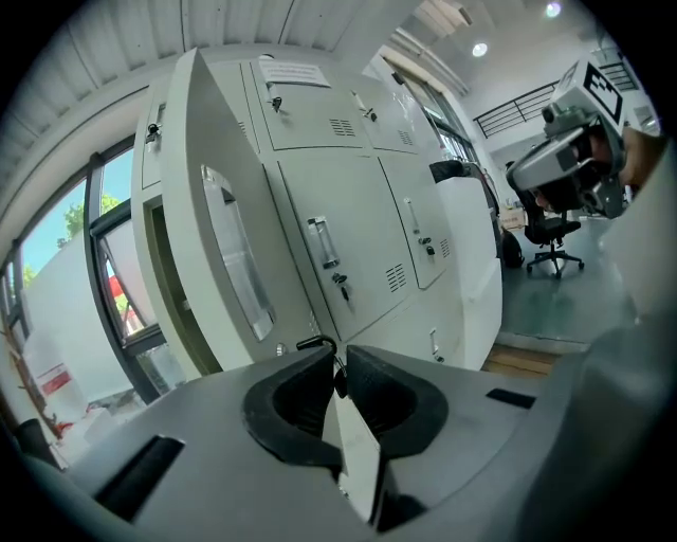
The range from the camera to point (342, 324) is 355 millimetres.
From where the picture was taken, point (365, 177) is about 396 millimetres away.
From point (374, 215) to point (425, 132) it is 711 millimetres.
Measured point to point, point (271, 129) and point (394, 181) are 369 millimetres apart.
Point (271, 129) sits 290 millimetres from the camera.
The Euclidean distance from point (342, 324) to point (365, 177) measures 384 millimetres.
